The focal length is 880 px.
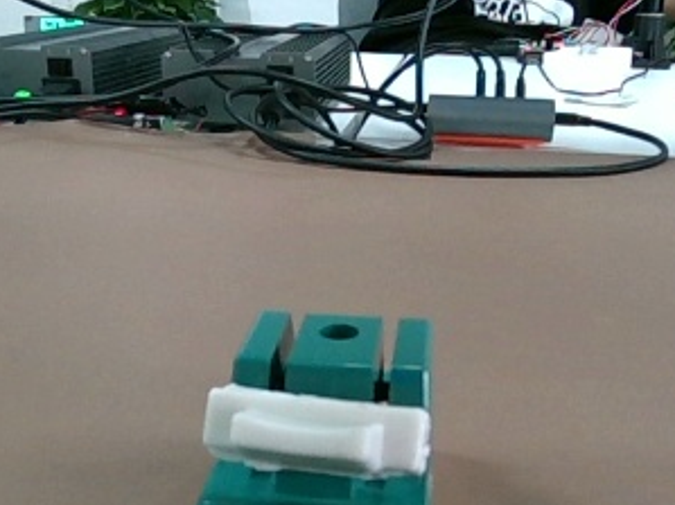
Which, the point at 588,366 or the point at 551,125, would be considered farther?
the point at 551,125

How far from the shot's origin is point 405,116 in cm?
64.4

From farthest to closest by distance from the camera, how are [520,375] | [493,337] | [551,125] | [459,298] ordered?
[551,125]
[459,298]
[493,337]
[520,375]

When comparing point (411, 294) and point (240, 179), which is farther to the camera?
point (240, 179)

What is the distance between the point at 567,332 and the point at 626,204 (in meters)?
0.194

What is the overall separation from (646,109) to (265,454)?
78.8cm

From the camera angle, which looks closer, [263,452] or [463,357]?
[263,452]

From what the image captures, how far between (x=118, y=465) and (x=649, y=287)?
0.234 metres

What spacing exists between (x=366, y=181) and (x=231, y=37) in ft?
0.933

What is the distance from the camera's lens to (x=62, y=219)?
44.5 cm

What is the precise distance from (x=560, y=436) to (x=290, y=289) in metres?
0.142

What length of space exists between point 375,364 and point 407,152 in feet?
1.324

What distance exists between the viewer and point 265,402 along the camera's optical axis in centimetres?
14.9

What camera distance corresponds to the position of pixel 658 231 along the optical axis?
437mm

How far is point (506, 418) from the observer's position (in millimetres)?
257

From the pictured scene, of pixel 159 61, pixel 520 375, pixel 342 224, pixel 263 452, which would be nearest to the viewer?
pixel 263 452

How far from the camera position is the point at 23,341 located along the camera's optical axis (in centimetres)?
30.5

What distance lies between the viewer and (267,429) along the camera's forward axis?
0.469 ft

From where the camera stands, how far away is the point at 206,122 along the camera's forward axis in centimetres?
65.9

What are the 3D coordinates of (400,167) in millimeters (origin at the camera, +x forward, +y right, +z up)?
(545, 39, 51)

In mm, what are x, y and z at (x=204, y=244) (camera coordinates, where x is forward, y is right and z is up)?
(408, -61, 3)

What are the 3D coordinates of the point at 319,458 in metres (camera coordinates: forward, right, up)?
(0.142, -0.003, -0.034)

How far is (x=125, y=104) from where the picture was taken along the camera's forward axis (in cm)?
66.3
